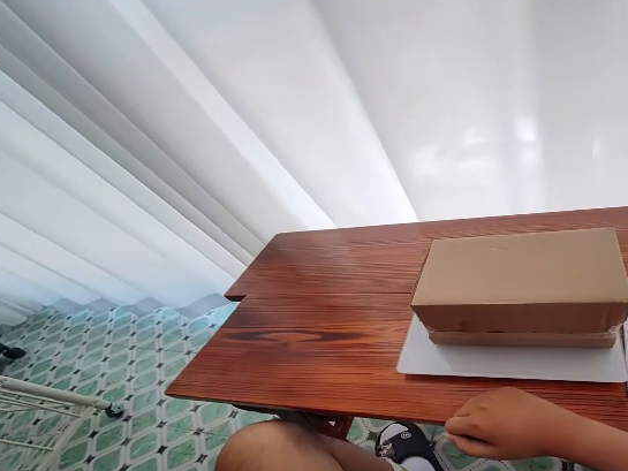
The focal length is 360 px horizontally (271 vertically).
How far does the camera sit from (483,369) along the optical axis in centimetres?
35.7

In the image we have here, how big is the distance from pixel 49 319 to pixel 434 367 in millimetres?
2329

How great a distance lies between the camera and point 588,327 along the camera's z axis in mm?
276

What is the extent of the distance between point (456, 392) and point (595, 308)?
0.670 feet

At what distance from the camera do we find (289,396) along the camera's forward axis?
472mm

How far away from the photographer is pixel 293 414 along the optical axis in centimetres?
53.9

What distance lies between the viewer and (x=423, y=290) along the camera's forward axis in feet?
1.21

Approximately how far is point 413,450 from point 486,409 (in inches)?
21.03

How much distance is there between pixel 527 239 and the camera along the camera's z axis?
360 mm

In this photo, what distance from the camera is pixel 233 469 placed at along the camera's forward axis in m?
0.39

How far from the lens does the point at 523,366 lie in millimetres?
335

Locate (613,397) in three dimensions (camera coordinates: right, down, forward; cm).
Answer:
(29.2, 21.0, 26.6)

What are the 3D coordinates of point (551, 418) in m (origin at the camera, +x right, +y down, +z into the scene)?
(0.198, 0.208, 0.243)

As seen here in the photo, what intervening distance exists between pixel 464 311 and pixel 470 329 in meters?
0.04

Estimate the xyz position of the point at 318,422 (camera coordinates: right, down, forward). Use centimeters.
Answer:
(-0.6, 40.1, 56.3)

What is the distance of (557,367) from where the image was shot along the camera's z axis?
31.6cm
